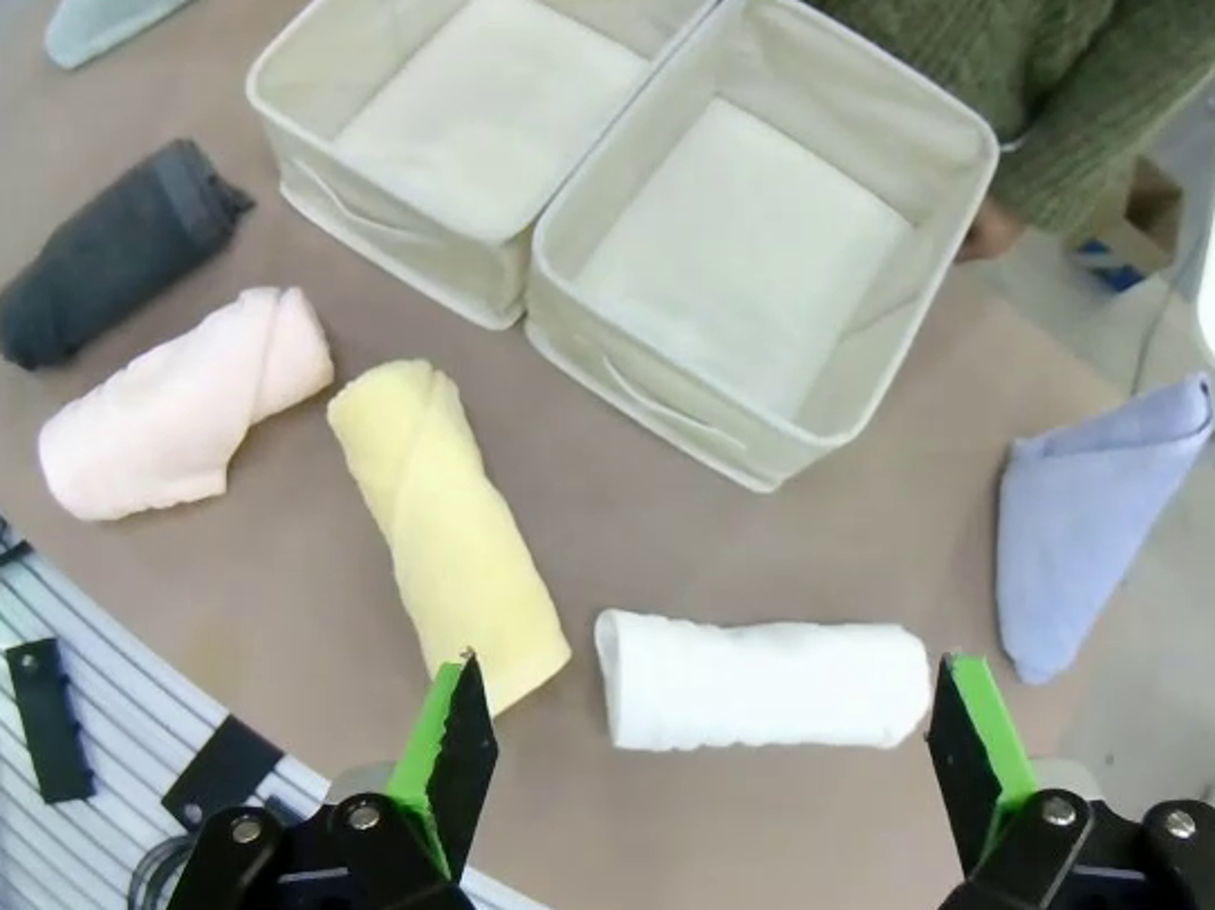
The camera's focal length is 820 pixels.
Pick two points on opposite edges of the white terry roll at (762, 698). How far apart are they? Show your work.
Physical span ≈ 7.6 cm
Edges: (762, 626), (762, 745)
Span in pixels = 745 - 626 = 119 px
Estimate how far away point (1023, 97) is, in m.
0.618
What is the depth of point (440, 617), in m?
0.458
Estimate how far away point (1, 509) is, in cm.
45.1
